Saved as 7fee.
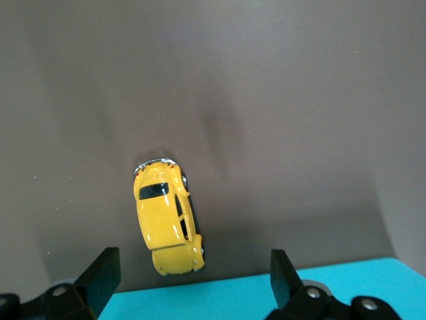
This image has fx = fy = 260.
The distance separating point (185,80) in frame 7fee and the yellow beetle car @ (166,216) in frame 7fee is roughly one hundred sixteen millimetres.
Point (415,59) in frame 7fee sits two hundred eleven millimetres from the camera.
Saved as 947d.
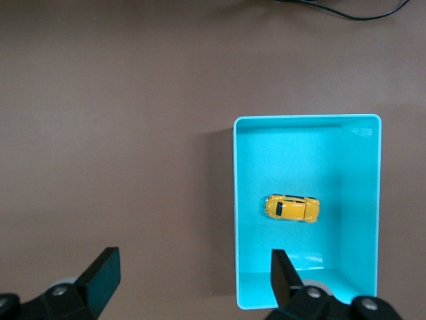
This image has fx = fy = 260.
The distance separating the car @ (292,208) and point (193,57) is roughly three hundred forty-seven millimetres.
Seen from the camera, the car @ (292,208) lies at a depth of four hundred ninety-two millimetres.
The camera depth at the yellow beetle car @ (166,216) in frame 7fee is two hundred nine millimetres.
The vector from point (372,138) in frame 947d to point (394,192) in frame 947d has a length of one hundred seventy-four millimetres.
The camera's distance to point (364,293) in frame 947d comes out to four hundred fifty-five millimetres.
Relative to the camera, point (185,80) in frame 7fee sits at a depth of two hundred twenty-four millimetres.
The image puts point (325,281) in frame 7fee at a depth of two hundred sixteen millimetres.
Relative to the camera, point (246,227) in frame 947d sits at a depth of five hundred twenty-three millimetres.
